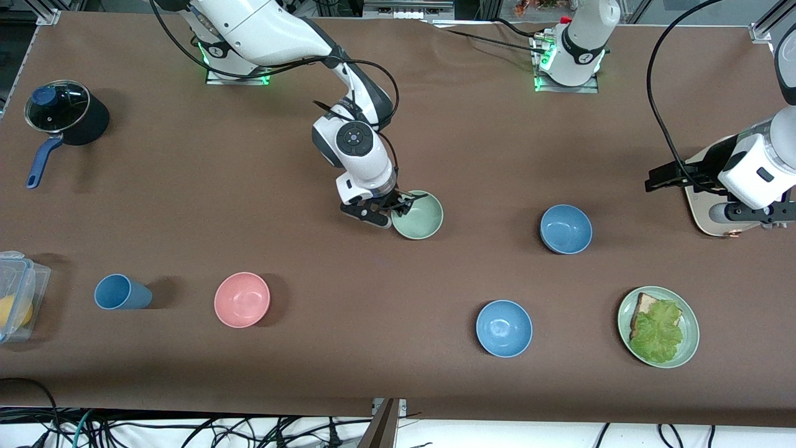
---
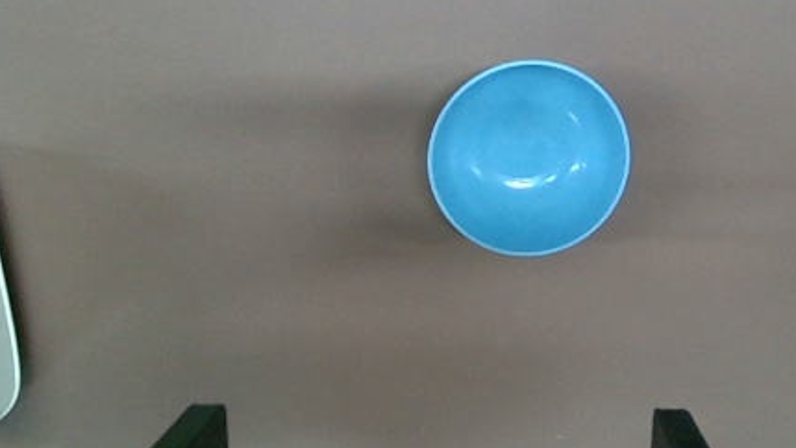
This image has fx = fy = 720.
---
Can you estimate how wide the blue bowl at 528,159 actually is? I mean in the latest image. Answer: 137 mm
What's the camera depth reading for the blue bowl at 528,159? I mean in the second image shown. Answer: 522 mm
